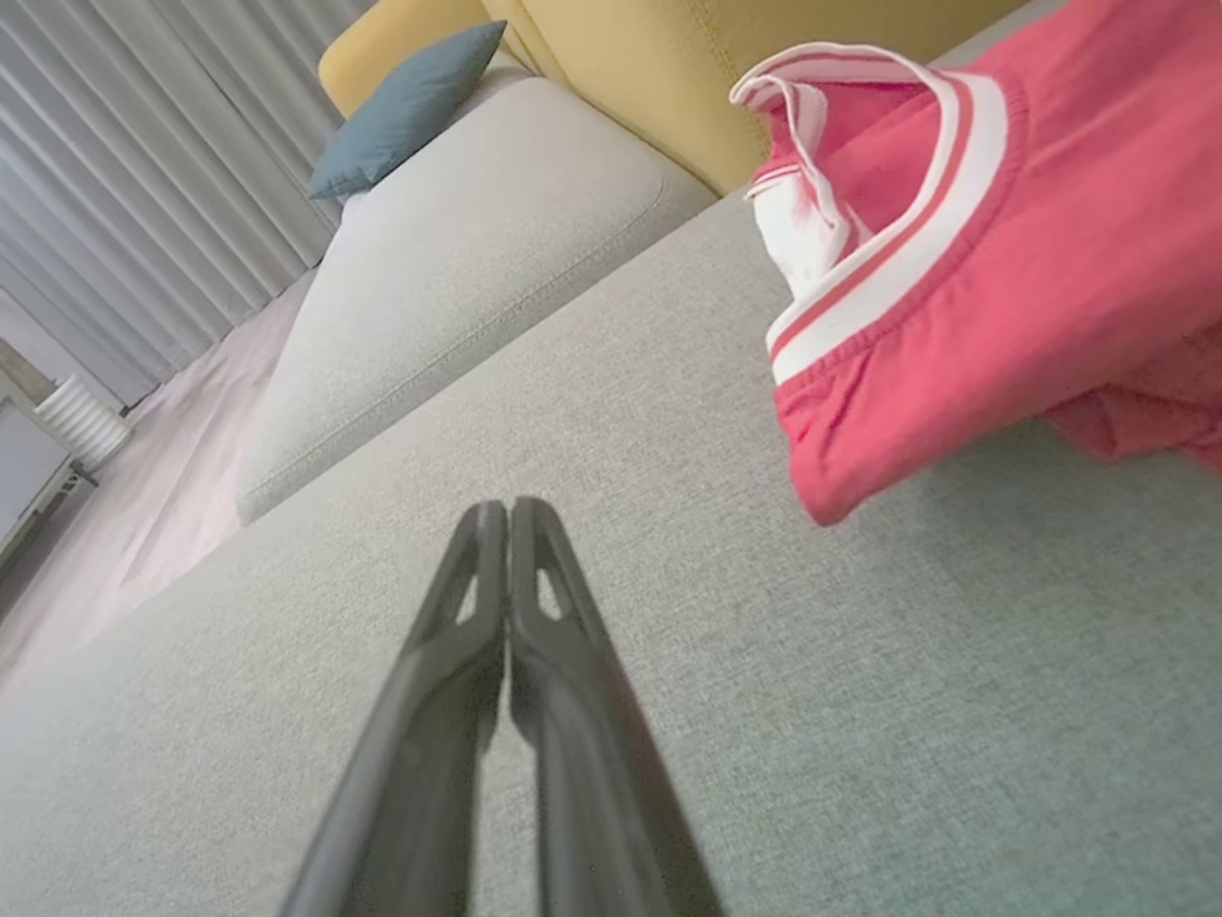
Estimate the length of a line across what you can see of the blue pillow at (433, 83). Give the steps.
Actual size ~ 57.3 cm
Edge pixels: (320, 197), (495, 22)
Apparent size = sqrt((495 - 320)**2 + (197 - 22)**2) = 247 px
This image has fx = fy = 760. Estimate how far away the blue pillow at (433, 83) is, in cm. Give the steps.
Distance from the camera = focal length * actual size / apparent size = 760 * 57.3 / 247 = 176.3 cm
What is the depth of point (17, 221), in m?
3.648
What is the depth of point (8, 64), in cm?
329.4
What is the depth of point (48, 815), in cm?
40.1
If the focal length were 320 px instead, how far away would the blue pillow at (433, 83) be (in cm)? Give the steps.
Distance from the camera = focal length * actual size / apparent size = 320 * 57.3 / 247 = 74.2 cm
